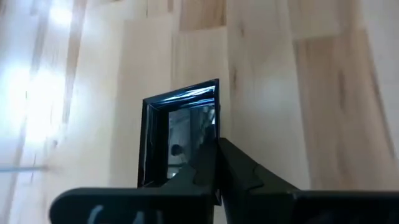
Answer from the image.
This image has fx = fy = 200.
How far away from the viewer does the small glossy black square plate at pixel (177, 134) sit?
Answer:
The depth is 12.7 centimeters.
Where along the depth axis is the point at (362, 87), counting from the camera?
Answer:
11.4 centimeters.
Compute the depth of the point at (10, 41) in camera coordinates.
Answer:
The depth is 20.1 centimeters.
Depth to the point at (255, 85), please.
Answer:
Maybe 13.0 centimeters.
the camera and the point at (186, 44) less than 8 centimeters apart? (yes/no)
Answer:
No.
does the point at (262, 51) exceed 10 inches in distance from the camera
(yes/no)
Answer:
No.
